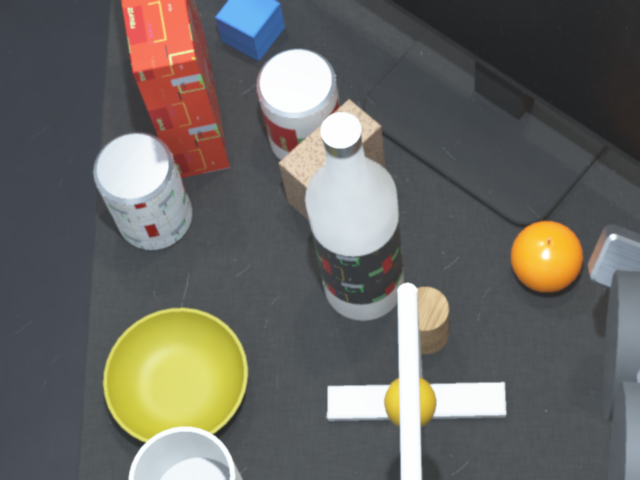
the depth at the box at pixel [177, 81]? Answer: Approximately 1.25 m.
Looking at this photo, what's the depth of the point at [145, 159]? Answer: Approximately 1.30 m.
Give me the depth of the can at pixel [143, 190]. Answer: Approximately 1.28 m.
